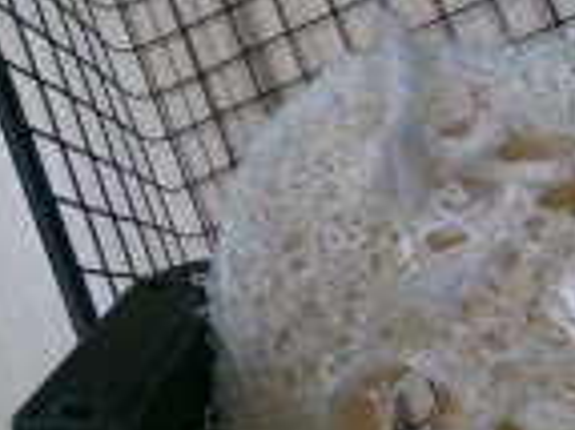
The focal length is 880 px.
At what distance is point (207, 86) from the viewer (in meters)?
0.23

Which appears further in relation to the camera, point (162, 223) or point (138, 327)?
point (162, 223)

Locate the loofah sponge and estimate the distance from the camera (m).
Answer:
(500, 355), 0.068 m

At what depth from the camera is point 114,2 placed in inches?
9.54

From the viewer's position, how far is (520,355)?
6.8cm

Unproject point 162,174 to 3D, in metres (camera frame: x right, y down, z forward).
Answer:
(-0.031, -0.010, 0.234)

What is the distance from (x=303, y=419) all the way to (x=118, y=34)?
18.8 cm

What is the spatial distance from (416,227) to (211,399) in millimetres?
28

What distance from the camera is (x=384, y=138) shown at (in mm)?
66

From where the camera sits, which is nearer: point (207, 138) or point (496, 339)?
point (496, 339)

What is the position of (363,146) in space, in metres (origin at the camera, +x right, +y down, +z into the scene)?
(0.006, -0.005, 0.067)

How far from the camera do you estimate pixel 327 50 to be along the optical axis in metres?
0.23

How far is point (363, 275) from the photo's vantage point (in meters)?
0.07

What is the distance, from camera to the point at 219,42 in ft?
0.77

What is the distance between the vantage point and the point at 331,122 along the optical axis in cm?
6.8

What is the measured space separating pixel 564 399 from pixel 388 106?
0.090ft
